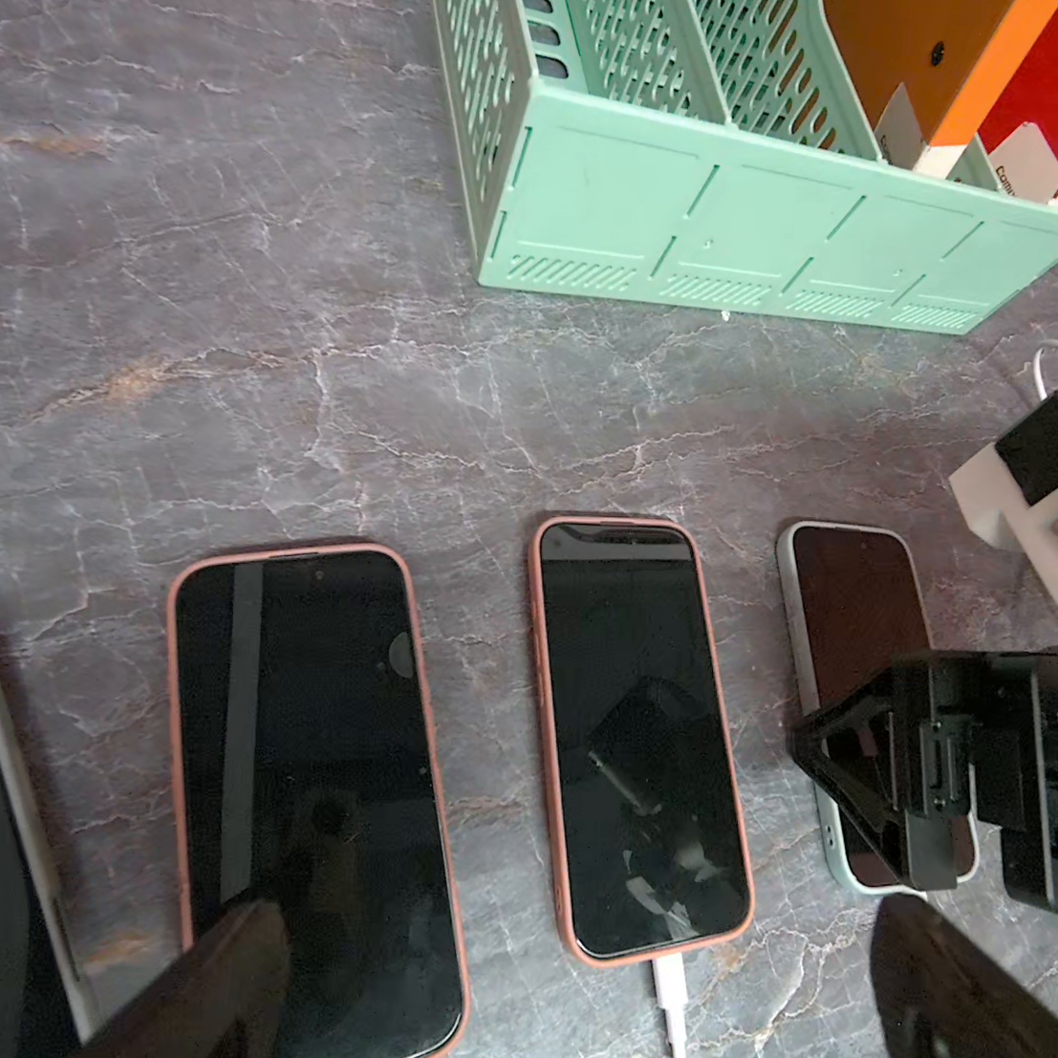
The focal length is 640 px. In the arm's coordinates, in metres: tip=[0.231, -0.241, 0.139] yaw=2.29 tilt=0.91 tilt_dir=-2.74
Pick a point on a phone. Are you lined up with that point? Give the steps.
Phone: pixel (645, 821)
Where the gripper would land if lowered vertically: (434, 883)
Error right in the picture ≈ 0.074 m
Error up in the picture ≈ 0.018 m
Picture right, in the arm's axes = (cos(yaw), sin(yaw)) = (cos(2.29), sin(2.29)) = (-0.659, 0.752)
Picture up, in the arm's axes = (-sin(yaw), cos(yaw)) = (-0.752, -0.659)
Move = error right × picture right + error up × picture up = 0.074 × (-0.659, 0.752) + 0.018 × (-0.752, -0.659) = (-0.062, 0.044) m
Target = tip + move = (0.231, -0.241) + (-0.062, 0.044) = (0.169, -0.197) m
Length of the move = √((-0.062)² + 0.044²) = 0.076 m
Lined up (within 0.02 m)? 0.076 ≥ 0.02, so no
